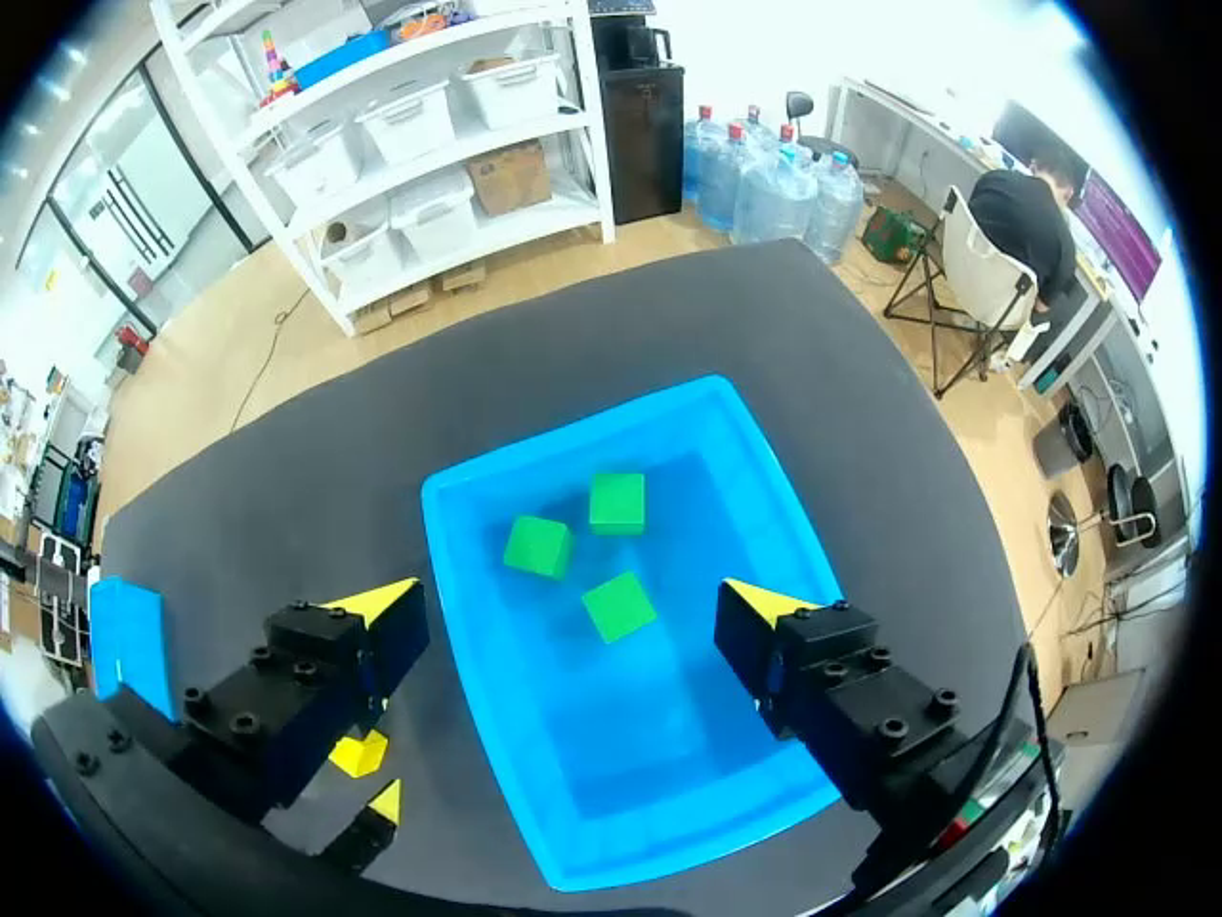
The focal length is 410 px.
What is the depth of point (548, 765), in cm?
17.3
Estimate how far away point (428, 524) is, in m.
0.18
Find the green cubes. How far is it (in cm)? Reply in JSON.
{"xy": [537, 549], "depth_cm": 21.4}
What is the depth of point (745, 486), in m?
0.20
